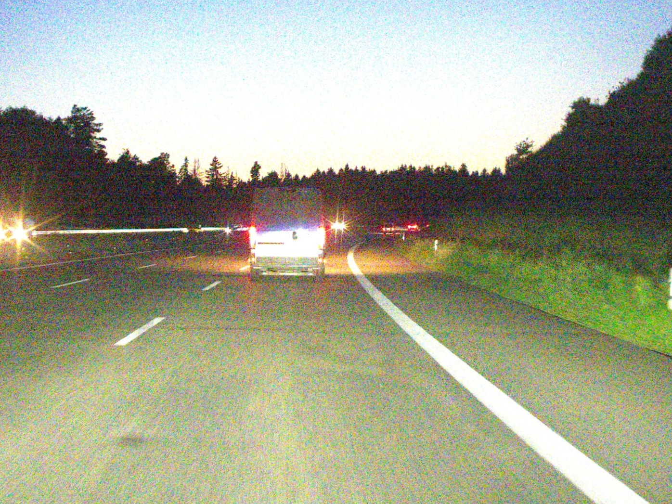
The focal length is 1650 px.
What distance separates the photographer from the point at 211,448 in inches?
452

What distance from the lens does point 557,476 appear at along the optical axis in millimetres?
10479

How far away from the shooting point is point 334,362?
1896cm

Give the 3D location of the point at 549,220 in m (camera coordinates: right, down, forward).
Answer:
(8.67, -1.27, 67.22)

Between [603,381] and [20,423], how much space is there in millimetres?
6753

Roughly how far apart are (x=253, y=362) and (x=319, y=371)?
1.28 meters

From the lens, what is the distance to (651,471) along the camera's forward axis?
423 inches

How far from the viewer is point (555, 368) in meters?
18.6

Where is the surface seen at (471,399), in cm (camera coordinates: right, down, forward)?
(123, 134, 1507)

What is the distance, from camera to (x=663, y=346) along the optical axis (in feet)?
71.7

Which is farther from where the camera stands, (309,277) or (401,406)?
(309,277)

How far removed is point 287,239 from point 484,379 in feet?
83.2

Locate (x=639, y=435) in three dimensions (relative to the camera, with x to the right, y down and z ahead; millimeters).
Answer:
(2330, 1397, 12710)

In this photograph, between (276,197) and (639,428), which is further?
(276,197)

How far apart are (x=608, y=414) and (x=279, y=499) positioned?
17.9 feet

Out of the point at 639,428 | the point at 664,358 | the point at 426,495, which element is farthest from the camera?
the point at 664,358

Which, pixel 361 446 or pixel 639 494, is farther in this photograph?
pixel 361 446

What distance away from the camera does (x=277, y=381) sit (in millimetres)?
16526

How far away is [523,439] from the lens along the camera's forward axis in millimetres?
12267

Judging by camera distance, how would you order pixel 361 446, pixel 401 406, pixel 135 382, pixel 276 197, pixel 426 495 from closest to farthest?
pixel 426 495
pixel 361 446
pixel 401 406
pixel 135 382
pixel 276 197

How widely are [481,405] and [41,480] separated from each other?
560 centimetres

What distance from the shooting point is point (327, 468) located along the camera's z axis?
1051 centimetres

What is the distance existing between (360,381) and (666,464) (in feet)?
19.4
